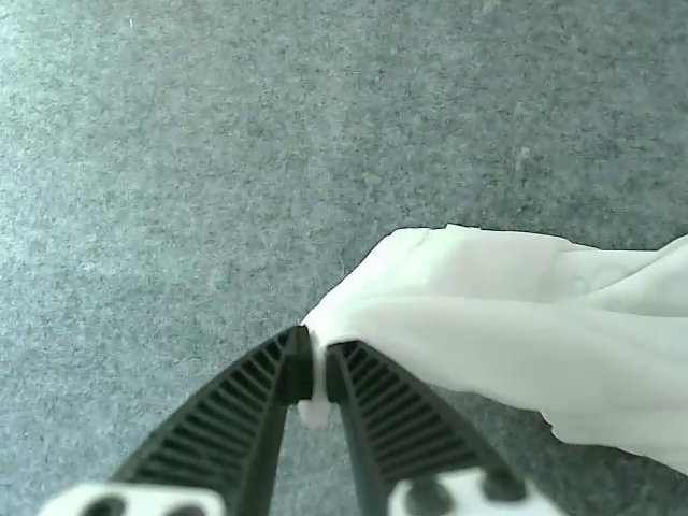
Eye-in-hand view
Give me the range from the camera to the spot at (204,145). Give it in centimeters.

33 cm from the camera.

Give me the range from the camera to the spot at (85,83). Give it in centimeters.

35 cm from the camera.

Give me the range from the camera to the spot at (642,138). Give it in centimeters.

30 cm from the camera.

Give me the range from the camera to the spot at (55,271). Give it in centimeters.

31 cm from the camera.

